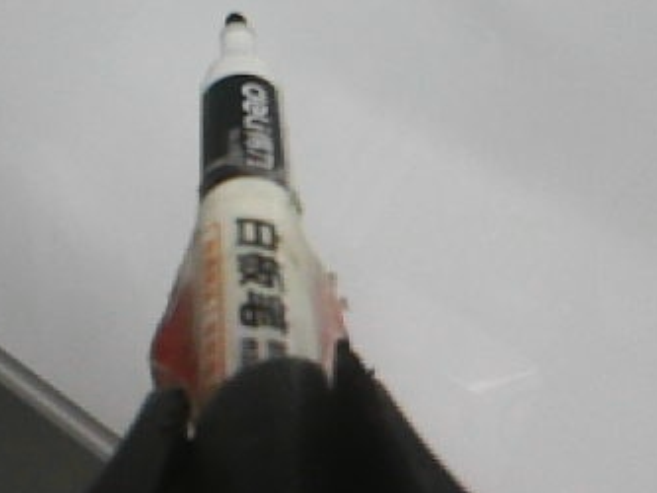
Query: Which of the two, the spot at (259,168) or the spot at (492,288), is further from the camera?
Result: The spot at (492,288).
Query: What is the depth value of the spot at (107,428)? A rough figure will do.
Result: 18 inches.
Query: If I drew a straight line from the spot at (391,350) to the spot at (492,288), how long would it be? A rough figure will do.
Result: 2 inches.
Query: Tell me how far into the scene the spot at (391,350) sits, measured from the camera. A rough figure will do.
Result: 15 inches.
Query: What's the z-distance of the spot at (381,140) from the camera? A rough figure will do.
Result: 14 inches.
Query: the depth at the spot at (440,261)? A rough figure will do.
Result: 14 inches.
